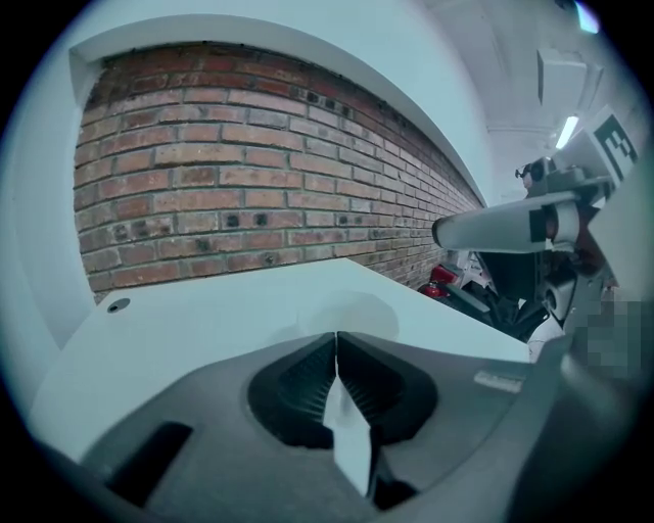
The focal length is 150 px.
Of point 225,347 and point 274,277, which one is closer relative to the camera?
point 225,347

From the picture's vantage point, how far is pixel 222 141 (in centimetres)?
28.5

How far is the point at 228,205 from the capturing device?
1.142ft

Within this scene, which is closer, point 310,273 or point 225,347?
point 225,347

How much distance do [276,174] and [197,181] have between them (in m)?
0.209

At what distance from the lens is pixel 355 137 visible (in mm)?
481

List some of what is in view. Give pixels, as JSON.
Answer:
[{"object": "cup", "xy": [358, 307]}]

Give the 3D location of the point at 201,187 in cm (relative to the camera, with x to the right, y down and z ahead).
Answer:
(-31.9, -18.3, 29.7)

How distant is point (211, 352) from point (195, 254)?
0.289m

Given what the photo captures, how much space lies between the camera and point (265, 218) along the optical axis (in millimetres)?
412

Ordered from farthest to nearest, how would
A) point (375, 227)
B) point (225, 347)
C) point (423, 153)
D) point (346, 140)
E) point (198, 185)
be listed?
point (423, 153) → point (375, 227) → point (346, 140) → point (198, 185) → point (225, 347)

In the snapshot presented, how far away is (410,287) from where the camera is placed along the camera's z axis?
1.070m

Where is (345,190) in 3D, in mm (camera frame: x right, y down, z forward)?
(56, -256, 530)

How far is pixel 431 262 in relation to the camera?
3.894 ft

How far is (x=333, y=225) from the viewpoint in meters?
0.547

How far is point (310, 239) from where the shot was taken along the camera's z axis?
512 mm

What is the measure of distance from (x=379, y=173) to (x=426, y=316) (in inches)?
23.01

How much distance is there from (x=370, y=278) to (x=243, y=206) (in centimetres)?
40.7
